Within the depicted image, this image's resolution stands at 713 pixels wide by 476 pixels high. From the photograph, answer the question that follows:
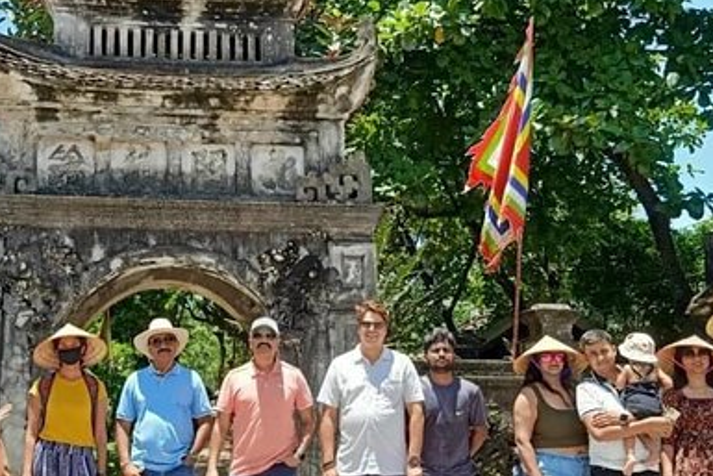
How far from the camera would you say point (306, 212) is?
867cm

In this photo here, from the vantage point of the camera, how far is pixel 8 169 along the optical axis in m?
8.27

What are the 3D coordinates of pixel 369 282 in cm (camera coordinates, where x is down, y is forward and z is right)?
(41, 871, 11)

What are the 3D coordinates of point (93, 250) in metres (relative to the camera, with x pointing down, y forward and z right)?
(0.11, 8.24, -2.35)

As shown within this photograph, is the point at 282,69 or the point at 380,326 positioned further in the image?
the point at 282,69

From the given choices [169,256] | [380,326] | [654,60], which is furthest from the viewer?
[654,60]

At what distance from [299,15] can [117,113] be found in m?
2.27

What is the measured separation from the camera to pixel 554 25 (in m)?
11.5

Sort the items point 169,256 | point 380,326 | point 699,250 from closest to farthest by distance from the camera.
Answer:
point 380,326 → point 169,256 → point 699,250

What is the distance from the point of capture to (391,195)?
12354 mm

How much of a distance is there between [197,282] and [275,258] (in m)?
0.82

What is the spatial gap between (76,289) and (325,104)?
291 cm

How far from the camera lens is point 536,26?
11.6m

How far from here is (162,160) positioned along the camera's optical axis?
28.7ft

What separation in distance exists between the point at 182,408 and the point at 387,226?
9.96 meters

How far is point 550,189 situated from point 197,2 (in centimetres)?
558

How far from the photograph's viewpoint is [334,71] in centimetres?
890

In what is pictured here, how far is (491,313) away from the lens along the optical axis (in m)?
16.0

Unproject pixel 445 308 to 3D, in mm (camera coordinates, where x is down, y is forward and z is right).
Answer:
(1222, 16395, 1520)

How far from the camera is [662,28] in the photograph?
12.2m

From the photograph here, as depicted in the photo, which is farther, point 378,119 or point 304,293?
point 378,119

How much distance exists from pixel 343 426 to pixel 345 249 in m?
3.05

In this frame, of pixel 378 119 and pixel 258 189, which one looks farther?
pixel 378 119
